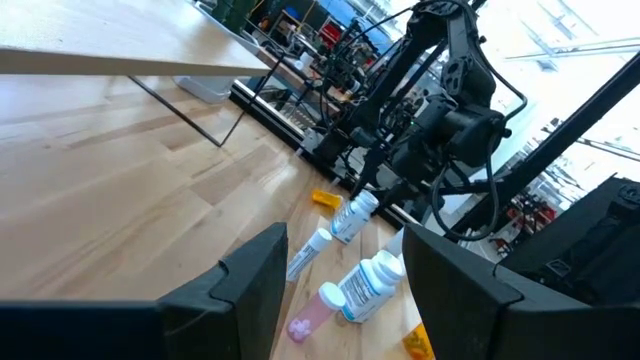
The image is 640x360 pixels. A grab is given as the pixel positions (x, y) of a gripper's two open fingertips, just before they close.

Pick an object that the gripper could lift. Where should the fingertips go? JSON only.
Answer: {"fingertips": [[297, 294], [332, 333]]}

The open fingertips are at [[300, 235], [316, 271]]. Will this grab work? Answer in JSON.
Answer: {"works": true}

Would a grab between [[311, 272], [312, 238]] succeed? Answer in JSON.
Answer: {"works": true}

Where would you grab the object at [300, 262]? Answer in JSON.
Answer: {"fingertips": [[295, 240], [322, 264]]}

